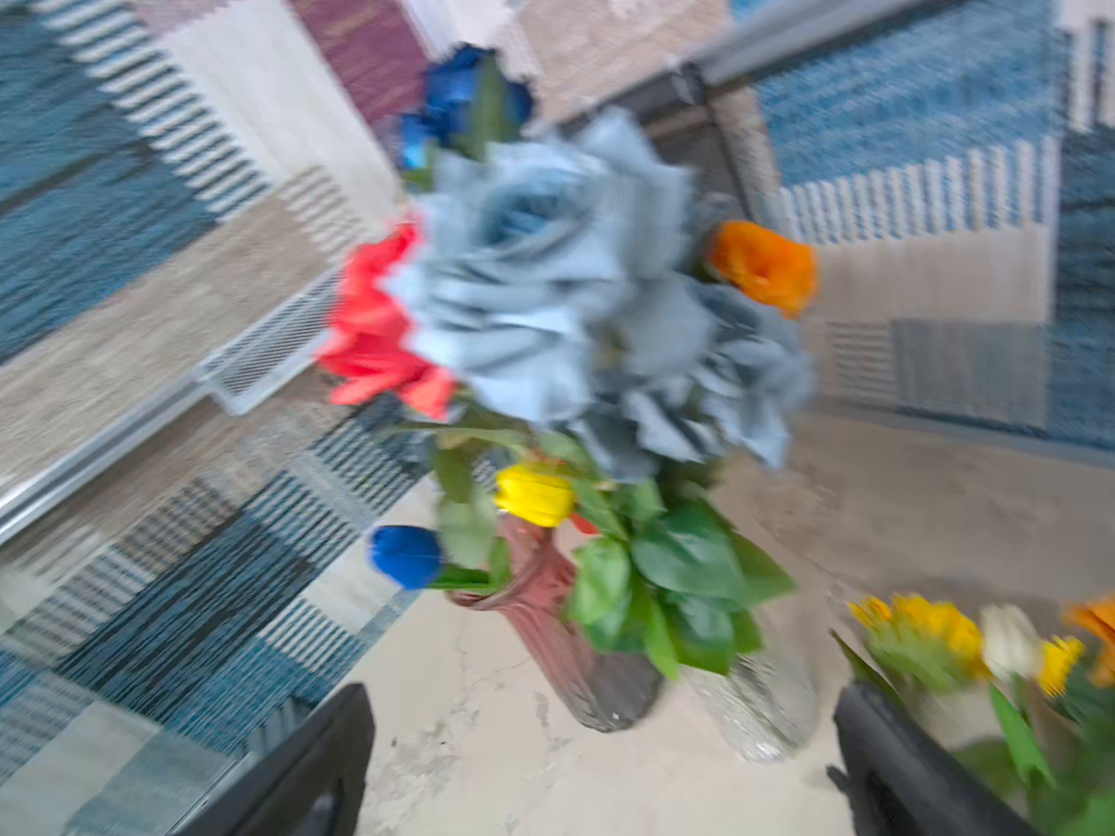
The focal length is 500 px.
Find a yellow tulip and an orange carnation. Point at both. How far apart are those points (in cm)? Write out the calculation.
Yellow tulip: pixel (536, 497), depth ~ 27.6 cm
Orange carnation: pixel (767, 264), depth ~ 25.3 cm
Gap in the image plane ~ 16.6 cm
Depth gap = 27.6 - 25.3 = 2.3 cm
Distance = sqrt(gap in the image plane**2 + depth gap**2) = sqrt(16.6**2 + 2.3**2) = 16.8 cm
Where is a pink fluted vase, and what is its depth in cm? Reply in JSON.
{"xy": [605, 686], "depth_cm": 43.3}
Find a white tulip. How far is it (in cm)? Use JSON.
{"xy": [1011, 637], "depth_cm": 32.4}
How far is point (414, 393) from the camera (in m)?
0.178
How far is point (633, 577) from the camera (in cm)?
26.5
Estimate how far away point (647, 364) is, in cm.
15.0
